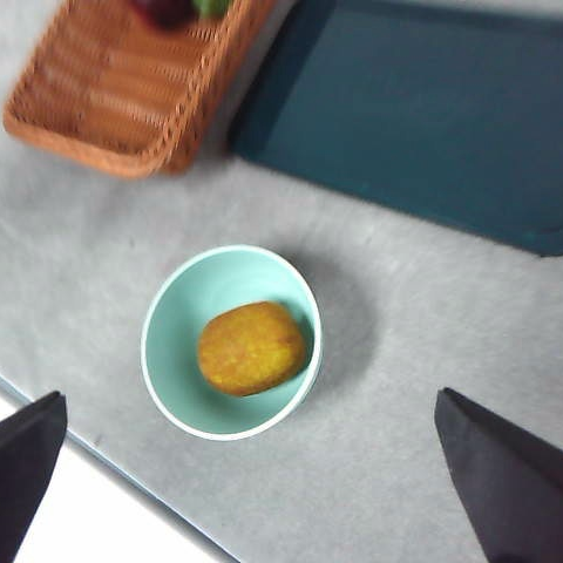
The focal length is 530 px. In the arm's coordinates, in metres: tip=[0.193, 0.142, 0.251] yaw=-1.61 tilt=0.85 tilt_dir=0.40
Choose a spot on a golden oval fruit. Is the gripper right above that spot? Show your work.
Golden oval fruit: pixel (252, 348)
Where the gripper would land: (411, 459)
Error right in the image ≈ -0.081 m
Error up in the image ≈ 0.063 m
Image right, in the arm's axes = (cos(yaw), sin(yaw)) = (cos(-1.61), sin(-1.61)) = (-0.039, -0.999)
Image up, in the arm's axes = (-sin(yaw), cos(yaw)) = (0.999, -0.039)
Move = error right × image right + error up × image up = -0.081 × (-0.039, -0.999) + 0.063 × (0.999, -0.039) = (0.066, 0.078) m
Target = tip + move = (0.193, 0.142) + (0.066, 0.078) = (0.259, 0.220) m
Length of the move = √(0.066² + 0.078²) = 0.102 m
Lined up (within 0.02 m)? 0.102 ≥ 0.02, so no
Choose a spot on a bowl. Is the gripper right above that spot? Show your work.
Bowl: pixel (171, 329)
Where the gripper would land: (411, 459)
Error right in the image ≈ -0.140 m
Error up in the image ≈ 0.082 m
Image right, in the arm's axes = (cos(yaw), sin(yaw)) = (cos(-1.61), sin(-1.61)) = (-0.039, -0.999)
Image up, in the arm's axes = (-sin(yaw), cos(yaw)) = (0.999, -0.039)
Move = error right × image right + error up × image up = -0.140 × (-0.039, -0.999) + 0.082 × (0.999, -0.039) = (0.087, 0.137) m
Target = tip + move = (0.193, 0.142) + (0.087, 0.137) = (0.280, 0.279) m
Length of the move = √(0.087² + 0.137²) = 0.162 m
Lined up (within 0.02 m)? 0.162 ≥ 0.02, so no
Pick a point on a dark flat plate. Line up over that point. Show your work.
Dark flat plate: pixel (428, 119)
Where the gripper would land: (411, 459)
Error right in the image ≈ 0.035 m
Error up in the image ≈ 0.224 m
Image right, in the arm's axes = (cos(yaw), sin(yaw)) = (cos(-1.61), sin(-1.61)) = (-0.039, -0.999)
Image up, in the arm's axes = (-sin(yaw), cos(yaw)) = (0.999, -0.039)
Move = error right × image right + error up × image up = 0.035 × (-0.039, -0.999) + 0.224 × (0.999, -0.039) = (0.222, -0.044) m
Target = tip + move = (0.193, 0.142) + (0.222, -0.044) = (0.415, 0.098) m
Length of the move = √(0.222² + (-0.044)²) = 0.226 m
Already lined up (within 0.02 m)? 0.226 ≥ 0.02, so no
